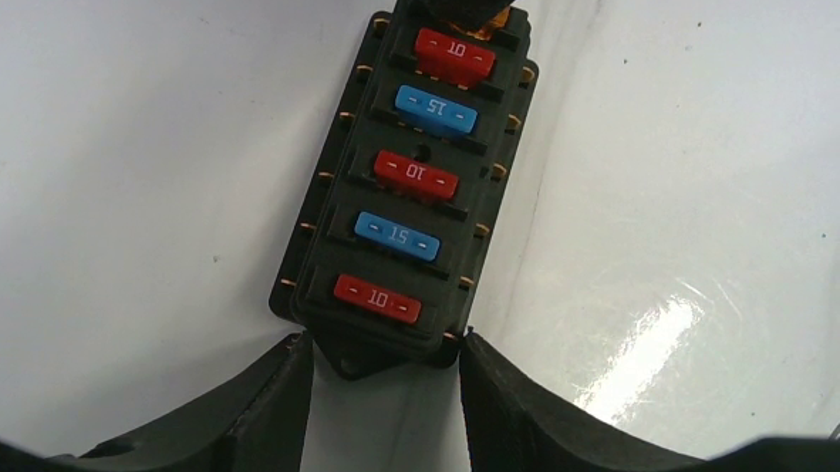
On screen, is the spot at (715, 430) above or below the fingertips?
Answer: below
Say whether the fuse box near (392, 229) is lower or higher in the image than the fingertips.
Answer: higher
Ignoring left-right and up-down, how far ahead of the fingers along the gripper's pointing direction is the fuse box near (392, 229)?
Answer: 0.009 m
